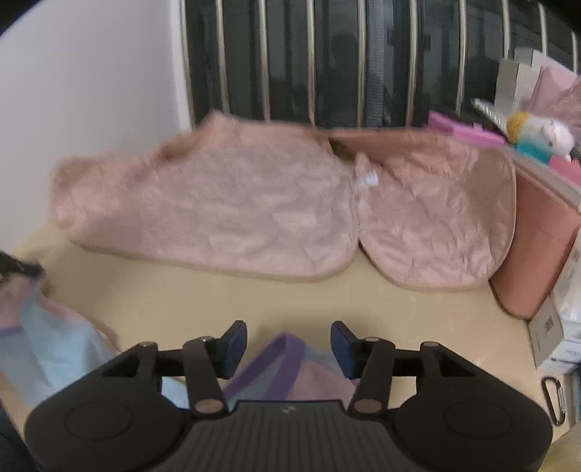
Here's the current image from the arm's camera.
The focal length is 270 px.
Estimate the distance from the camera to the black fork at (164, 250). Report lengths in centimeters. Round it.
I'd need a view that shows the black fork, and this one doesn't.
Where in the image do you see the beige table, and how far from the camera (in centimeters)?
(418, 320), 23 cm
